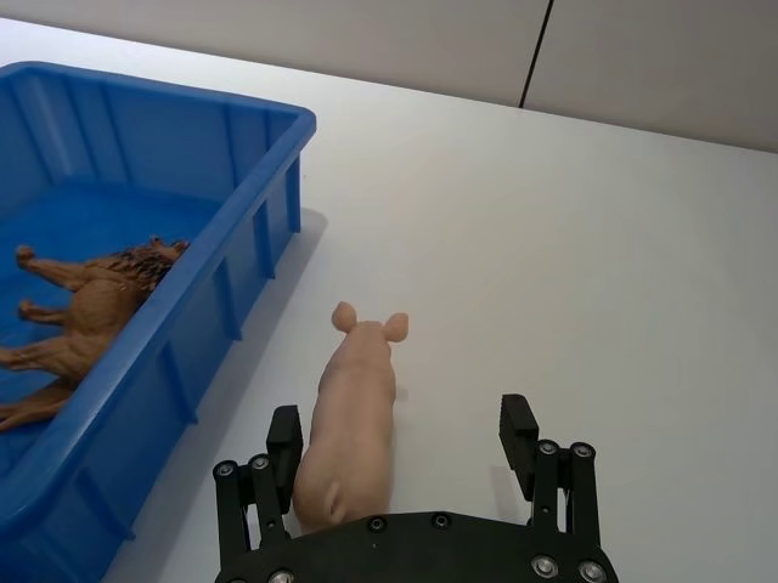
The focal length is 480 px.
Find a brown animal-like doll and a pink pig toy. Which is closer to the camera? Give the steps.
Brown animal-like doll: at (110, 286), depth ~ 20.4 cm
Pink pig toy: at (344, 474), depth ~ 15.3 cm
Compare the depths: 15.3 < 20.4
Answer: pink pig toy
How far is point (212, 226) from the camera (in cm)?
18.5
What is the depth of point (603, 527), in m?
0.185
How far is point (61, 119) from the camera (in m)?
0.291
